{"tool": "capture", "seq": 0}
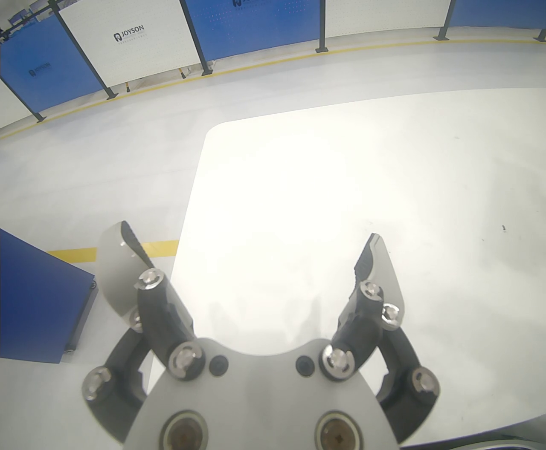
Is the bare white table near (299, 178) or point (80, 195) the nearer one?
bare white table near (299, 178)
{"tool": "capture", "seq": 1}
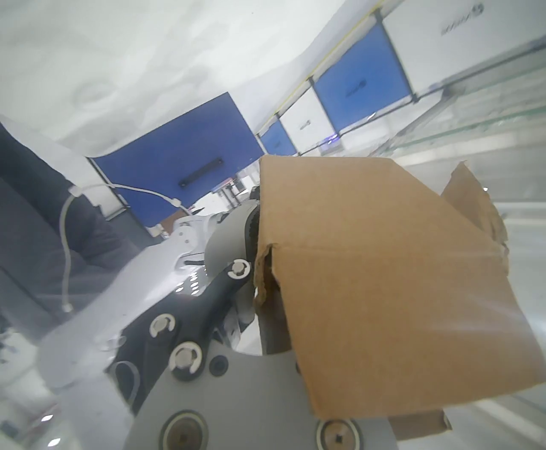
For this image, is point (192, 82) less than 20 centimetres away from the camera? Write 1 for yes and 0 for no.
0
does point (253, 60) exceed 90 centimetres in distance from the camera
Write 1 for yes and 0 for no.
0
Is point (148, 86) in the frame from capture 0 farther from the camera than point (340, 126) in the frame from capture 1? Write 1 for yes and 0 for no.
0
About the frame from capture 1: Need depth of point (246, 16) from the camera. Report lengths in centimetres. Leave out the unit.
28.4
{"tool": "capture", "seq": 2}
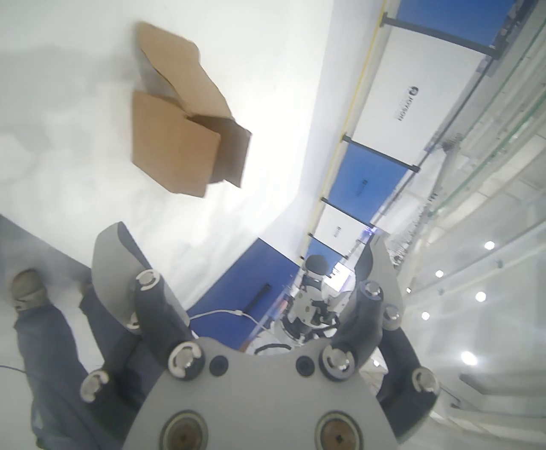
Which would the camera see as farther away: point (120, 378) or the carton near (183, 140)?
carton near (183, 140)
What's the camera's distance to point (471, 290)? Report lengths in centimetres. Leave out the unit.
416.0
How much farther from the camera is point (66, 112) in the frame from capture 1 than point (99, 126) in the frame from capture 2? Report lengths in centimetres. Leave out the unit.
4.9
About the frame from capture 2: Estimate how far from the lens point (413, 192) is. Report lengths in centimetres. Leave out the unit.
538.7
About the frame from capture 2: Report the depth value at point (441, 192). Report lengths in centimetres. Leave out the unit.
495.1
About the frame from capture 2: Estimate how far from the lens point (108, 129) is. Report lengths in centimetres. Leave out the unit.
20.7
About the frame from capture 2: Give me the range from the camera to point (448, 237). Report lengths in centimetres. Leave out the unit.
504.0
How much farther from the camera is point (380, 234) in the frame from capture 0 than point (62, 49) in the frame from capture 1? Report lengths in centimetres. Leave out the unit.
12.3
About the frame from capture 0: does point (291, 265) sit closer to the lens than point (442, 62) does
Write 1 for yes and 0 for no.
1
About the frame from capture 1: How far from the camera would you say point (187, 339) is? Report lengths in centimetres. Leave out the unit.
6.1
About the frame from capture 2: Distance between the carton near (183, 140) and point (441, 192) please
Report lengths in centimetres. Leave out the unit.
661.1
